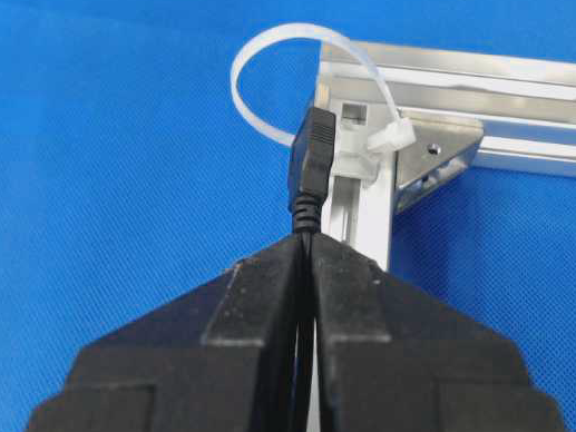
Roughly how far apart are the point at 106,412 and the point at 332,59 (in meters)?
0.172

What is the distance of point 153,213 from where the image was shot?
238 millimetres

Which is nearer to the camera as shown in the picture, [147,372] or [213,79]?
[147,372]

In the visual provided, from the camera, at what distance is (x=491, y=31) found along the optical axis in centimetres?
27.4

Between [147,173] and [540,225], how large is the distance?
132mm

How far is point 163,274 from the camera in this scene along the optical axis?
22.8 cm

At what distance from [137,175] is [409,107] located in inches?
3.65

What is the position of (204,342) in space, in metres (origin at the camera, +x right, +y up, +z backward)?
(-0.011, -0.017, -0.096)

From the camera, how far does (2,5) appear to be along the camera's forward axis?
0.939 ft

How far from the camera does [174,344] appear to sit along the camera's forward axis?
0.308 ft

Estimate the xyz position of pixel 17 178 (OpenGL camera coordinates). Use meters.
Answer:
(-0.091, 0.013, -0.246)

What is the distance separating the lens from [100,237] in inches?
9.23

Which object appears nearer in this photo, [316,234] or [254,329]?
[254,329]

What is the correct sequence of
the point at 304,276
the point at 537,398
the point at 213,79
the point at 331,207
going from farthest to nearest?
the point at 213,79 → the point at 331,207 → the point at 304,276 → the point at 537,398

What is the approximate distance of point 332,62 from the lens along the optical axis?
0.232m

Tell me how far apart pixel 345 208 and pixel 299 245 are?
75 millimetres

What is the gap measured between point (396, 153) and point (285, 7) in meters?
0.097

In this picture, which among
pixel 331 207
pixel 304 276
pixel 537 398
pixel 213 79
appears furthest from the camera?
pixel 213 79

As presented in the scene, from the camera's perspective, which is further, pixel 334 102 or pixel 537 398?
pixel 334 102

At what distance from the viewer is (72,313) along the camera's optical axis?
0.731ft

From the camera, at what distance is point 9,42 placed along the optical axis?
0.906 feet

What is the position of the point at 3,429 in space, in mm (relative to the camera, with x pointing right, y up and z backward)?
(-81, -61, -207)
